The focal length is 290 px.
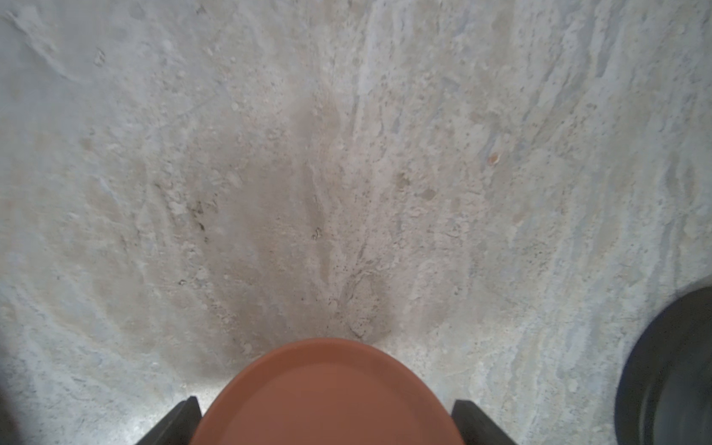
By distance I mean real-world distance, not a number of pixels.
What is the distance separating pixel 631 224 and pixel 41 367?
27.1 centimetres

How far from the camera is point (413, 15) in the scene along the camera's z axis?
0.419 ft

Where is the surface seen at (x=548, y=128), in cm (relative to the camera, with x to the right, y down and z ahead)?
(8.7, -3.9, 14.7)

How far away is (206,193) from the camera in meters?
0.107

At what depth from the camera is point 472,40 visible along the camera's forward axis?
5.33 inches

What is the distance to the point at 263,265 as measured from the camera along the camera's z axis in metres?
0.113

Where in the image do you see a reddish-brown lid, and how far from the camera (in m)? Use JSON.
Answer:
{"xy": [326, 421], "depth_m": 0.070}

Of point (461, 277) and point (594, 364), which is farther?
point (594, 364)

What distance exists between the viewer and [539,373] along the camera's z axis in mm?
152

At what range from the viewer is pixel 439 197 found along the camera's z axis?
13.4 centimetres

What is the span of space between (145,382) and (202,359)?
0.023 metres

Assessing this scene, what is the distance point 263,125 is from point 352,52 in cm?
4.5

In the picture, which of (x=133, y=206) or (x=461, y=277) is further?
(x=461, y=277)

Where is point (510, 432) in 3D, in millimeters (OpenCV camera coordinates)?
(79, 102, 149)

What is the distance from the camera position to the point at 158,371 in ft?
0.334

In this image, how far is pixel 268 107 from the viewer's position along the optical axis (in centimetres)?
11.3

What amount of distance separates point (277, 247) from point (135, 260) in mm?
54

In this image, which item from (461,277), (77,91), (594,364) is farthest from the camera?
(594,364)
